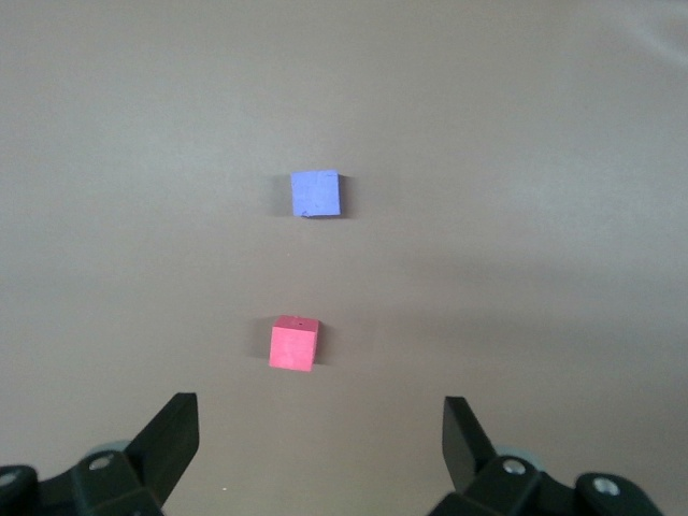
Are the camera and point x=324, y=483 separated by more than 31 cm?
yes

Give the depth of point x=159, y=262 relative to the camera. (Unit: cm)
62.7 cm

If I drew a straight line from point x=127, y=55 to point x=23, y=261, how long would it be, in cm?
34.7 cm

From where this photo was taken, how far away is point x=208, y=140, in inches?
23.7 in

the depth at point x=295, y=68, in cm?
58.9 cm

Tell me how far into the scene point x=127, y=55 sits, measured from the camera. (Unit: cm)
58.8 cm

